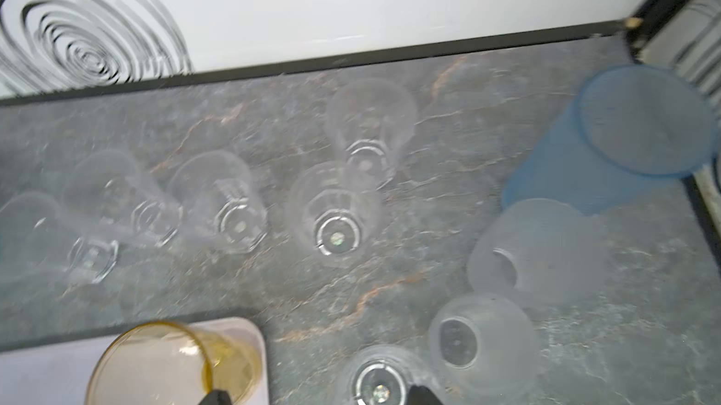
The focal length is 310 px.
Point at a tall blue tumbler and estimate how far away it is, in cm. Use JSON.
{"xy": [629, 106], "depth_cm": 21.9}
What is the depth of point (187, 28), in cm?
42.1
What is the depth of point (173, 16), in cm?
40.6
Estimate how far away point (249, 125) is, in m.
0.41
